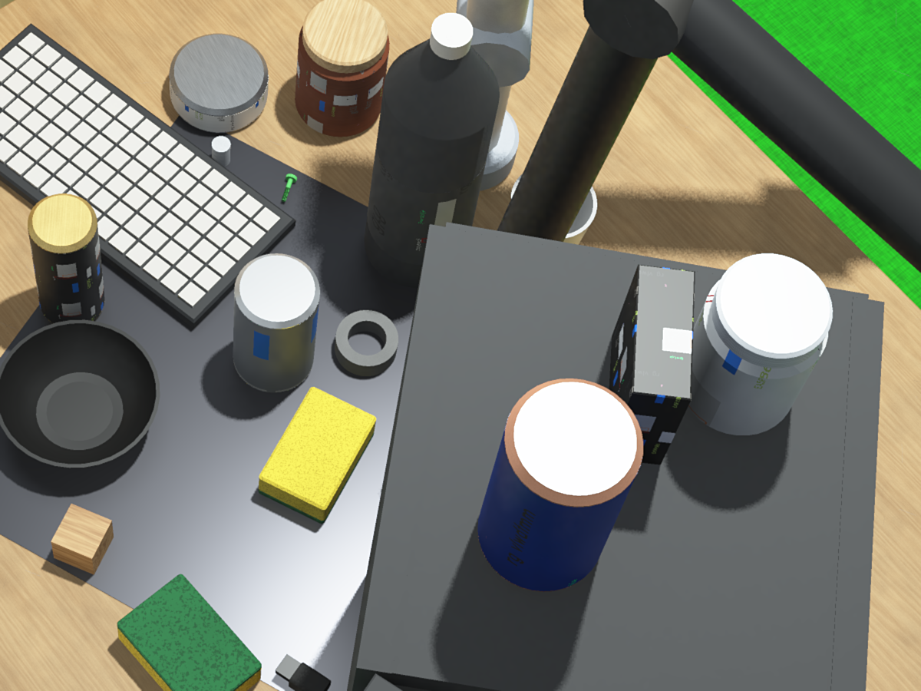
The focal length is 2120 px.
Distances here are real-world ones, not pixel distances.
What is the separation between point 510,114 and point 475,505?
786 millimetres

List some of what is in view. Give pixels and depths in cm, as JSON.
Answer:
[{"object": "box", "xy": [655, 354], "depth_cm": 106.3}]

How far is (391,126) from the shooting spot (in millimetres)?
1600

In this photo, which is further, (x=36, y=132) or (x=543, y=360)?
(x=36, y=132)

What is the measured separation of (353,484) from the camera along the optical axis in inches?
66.87

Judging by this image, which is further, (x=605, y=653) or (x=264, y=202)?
(x=264, y=202)

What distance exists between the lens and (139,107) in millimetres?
1821

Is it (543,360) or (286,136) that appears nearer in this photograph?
(543,360)

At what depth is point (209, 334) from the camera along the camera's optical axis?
1746mm

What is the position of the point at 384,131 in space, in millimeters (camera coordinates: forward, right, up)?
(1618, -58, 163)

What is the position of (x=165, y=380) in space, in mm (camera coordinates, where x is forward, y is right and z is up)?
(1723, -240, -28)

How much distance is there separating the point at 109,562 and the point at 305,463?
0.170m

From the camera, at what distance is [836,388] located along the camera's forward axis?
1158 millimetres

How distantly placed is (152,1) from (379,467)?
49.1 centimetres

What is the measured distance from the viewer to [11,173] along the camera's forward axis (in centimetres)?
177.8

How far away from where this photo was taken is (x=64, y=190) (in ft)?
5.818

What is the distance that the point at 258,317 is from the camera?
162.1 cm

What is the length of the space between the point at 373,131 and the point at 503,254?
699 mm
